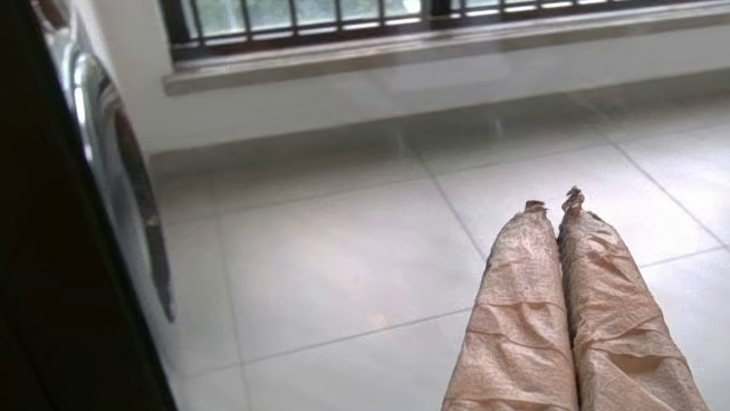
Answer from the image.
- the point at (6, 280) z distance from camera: 45.1 centimetres
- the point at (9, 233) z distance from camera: 43.9 centimetres
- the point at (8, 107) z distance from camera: 40.4 centimetres
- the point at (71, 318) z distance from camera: 47.9 centimetres
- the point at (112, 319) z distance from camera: 49.0 centimetres
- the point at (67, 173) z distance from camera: 43.1 centimetres
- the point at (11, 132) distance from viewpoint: 41.1 centimetres
